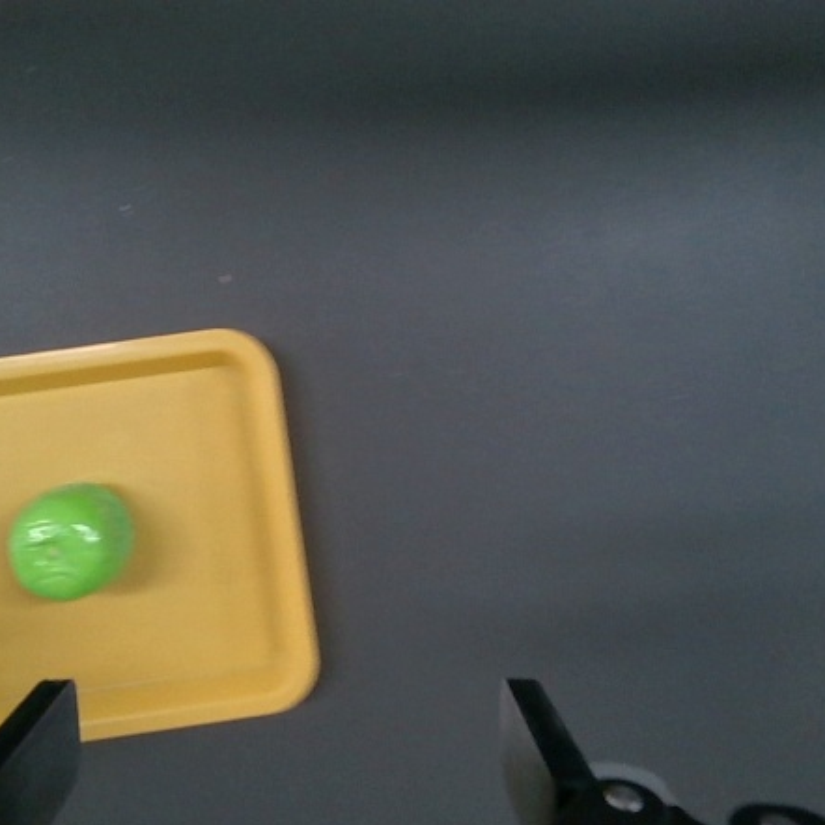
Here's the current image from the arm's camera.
- which is deeper the tray or the green apple
Use a full sentence.
- In terms of distance to the camera, between the tray and the green apple the larger belongs to the tray.
- Do you know how wide the green apple is (cm)? Use a full sentence.
- A grasp on the green apple requires a jaw opening of about 8.0 cm.
- In three-dimensional space, how far apart are the tray at [200, 635] and the green apple at [71, 532] (cm)? Use a full sentence.
- The tray at [200, 635] and the green apple at [71, 532] are 12.6 cm apart.
